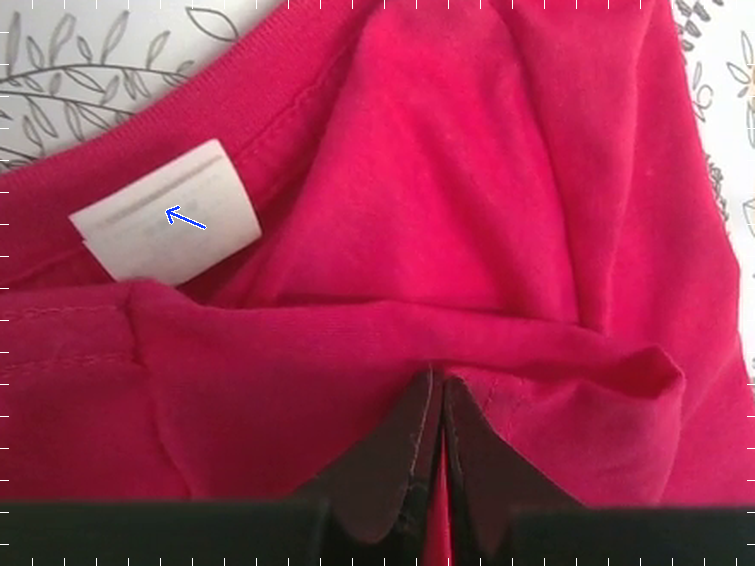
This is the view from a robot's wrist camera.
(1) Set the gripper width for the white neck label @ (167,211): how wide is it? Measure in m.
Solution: 0.026 meters wide.
